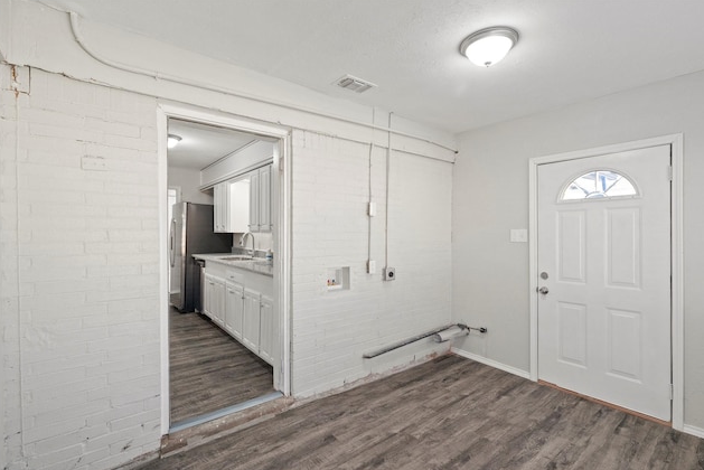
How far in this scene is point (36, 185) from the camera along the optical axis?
5.77 feet

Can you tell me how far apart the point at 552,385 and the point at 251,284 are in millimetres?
3121

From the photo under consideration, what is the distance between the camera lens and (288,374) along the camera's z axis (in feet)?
9.08

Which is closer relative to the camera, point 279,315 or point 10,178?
point 10,178

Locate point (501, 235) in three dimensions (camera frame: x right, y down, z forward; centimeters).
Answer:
(157, 1, 356)

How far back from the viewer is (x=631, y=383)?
2732 millimetres

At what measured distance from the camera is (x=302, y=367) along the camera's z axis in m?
2.81

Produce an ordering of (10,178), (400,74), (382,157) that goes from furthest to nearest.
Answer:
1. (382,157)
2. (400,74)
3. (10,178)

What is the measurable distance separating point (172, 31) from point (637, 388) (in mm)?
4181

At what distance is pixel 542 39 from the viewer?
2035mm

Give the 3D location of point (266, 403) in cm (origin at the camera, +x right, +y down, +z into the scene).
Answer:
(-67, 132, 266)

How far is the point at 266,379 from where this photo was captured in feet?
10.4

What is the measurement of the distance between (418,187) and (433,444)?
2368 millimetres

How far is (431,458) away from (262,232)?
3.50 m

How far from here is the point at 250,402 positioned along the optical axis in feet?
8.74

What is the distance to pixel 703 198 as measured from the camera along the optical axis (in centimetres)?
241

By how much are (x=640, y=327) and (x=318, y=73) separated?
3200 millimetres

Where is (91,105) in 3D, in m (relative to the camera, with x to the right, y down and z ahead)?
(-1.46, -0.73, 1.91)

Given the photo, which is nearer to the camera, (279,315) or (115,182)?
(115,182)

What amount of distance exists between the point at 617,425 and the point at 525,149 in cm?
244

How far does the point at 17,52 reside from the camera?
66.8 inches

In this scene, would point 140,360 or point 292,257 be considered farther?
point 292,257

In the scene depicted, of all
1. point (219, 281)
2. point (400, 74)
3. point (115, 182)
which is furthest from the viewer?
point (219, 281)
